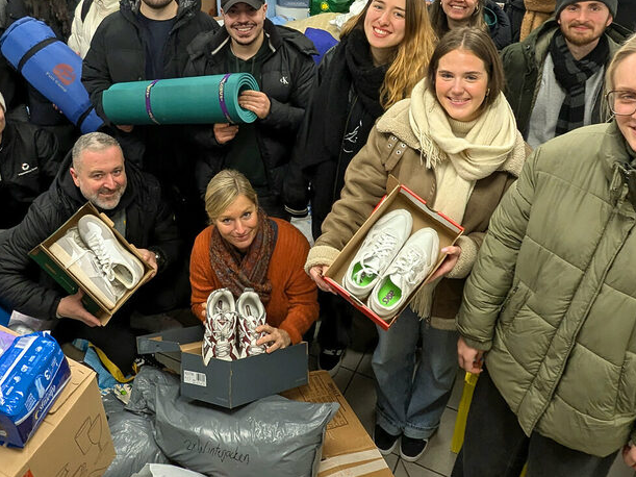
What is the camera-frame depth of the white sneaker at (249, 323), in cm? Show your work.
Edge pixels: (249, 289), (253, 356)
Real size parallel to the image plane: about 21.6 cm
Size in pixels = sqrt((253 - 249)^2 + (356 - 289)^2) = 67 px
Focal length: about 580 px
Depth = focal length * real size / size in pixels = 580 * 21.6 / 67 = 187.0 cm
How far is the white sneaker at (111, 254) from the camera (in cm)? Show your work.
Edge pixels: (87, 213), (128, 297)
Real size parallel to the image plane: about 31.1 cm
Size in pixels = sqrt((128 - 87)^2 + (297 - 213)^2) = 93 px
Depth = focal length * real size / size in pixels = 580 * 31.1 / 93 = 194.0 cm
